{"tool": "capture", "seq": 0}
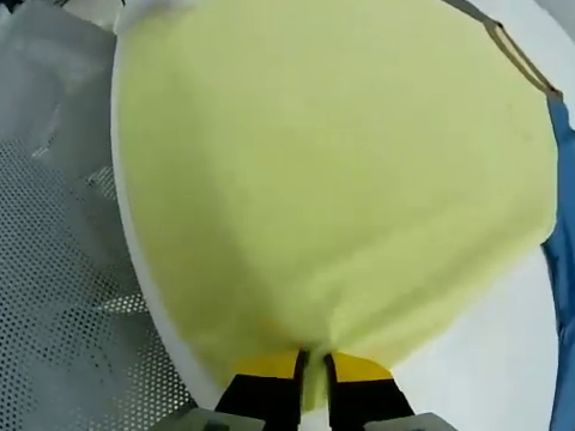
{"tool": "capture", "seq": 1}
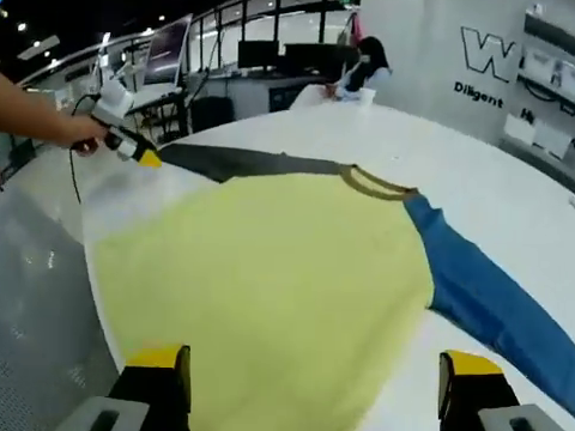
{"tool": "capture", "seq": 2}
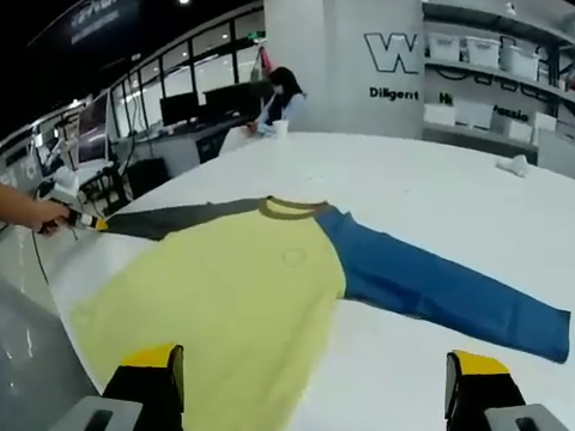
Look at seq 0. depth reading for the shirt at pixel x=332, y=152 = 134 mm
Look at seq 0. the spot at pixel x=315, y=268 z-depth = 121 mm
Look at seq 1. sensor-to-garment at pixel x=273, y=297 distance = 229 mm
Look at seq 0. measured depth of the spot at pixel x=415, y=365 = 106 mm
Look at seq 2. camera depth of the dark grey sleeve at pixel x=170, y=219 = 514 mm
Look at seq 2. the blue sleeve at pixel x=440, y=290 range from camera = 250 mm
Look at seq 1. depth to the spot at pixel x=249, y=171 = 438 mm
